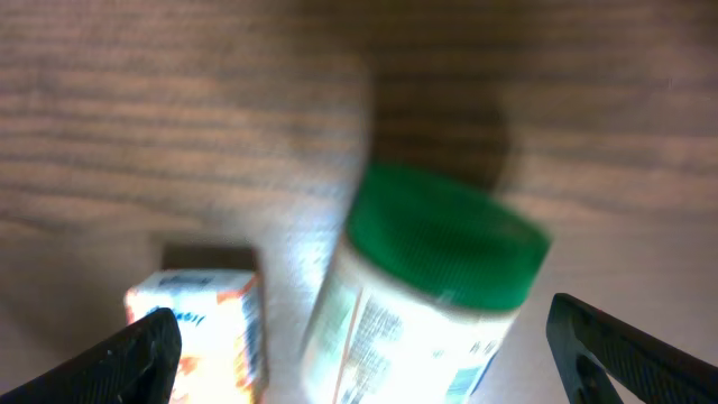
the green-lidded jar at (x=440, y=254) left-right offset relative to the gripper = 1.0 inches right
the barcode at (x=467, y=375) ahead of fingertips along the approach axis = 0.4 inches
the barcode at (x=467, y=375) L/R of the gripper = right
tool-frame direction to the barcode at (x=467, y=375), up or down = down
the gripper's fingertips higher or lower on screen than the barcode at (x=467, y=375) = higher
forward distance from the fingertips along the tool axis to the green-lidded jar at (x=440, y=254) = 0.7 inches
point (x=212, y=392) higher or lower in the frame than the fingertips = lower
